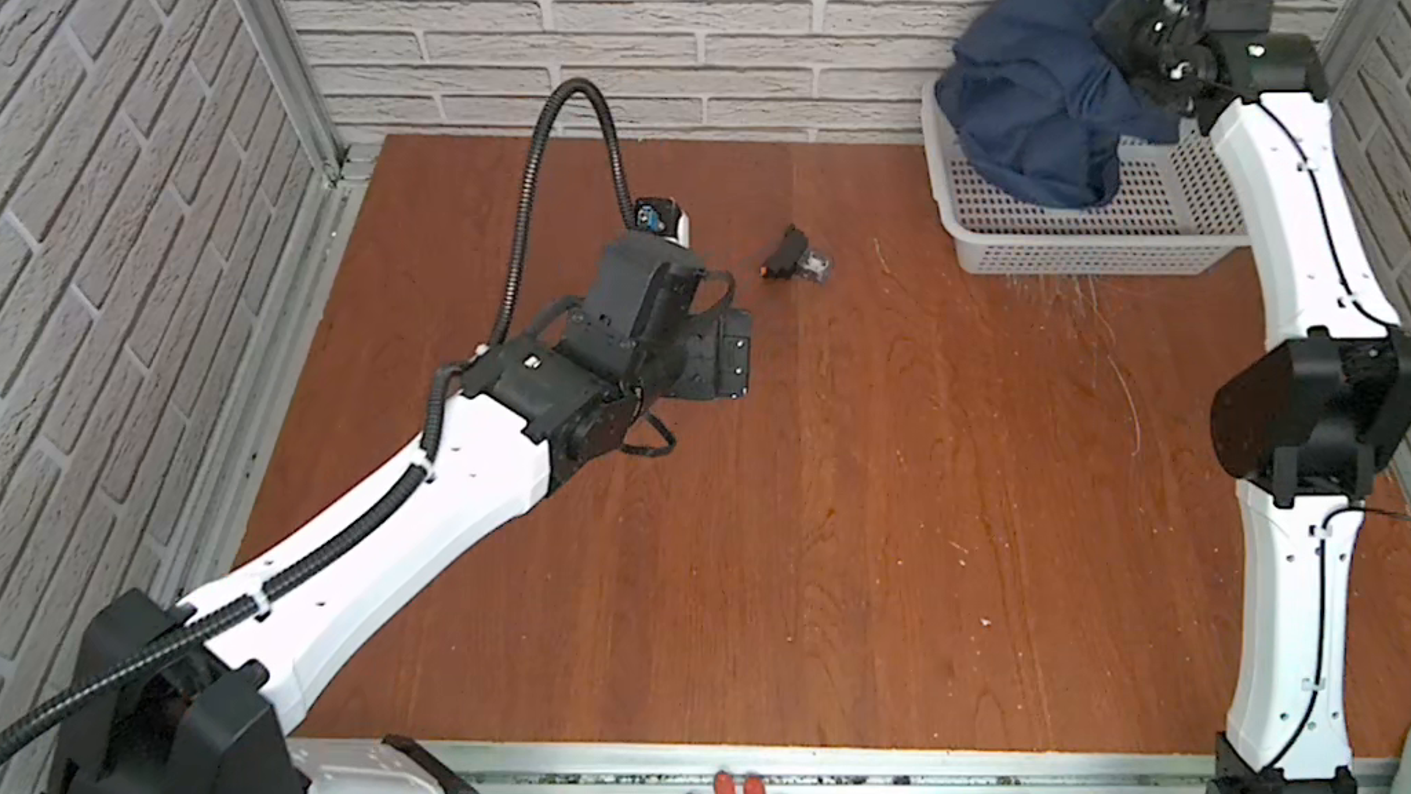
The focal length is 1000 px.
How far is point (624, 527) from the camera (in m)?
0.93
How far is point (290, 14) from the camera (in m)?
1.11
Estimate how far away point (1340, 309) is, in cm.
61.3
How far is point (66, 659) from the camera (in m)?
0.80
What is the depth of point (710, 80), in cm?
119.8
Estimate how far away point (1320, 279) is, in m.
0.62
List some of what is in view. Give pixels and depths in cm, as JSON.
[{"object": "small black clip object", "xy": [792, 258], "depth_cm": 112.3}]
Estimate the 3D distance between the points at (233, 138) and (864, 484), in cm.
75.3
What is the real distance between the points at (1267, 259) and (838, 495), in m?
0.46
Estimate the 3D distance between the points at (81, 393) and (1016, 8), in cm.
95.1
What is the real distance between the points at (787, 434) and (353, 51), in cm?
67.6
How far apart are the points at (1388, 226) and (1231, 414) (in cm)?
56.0
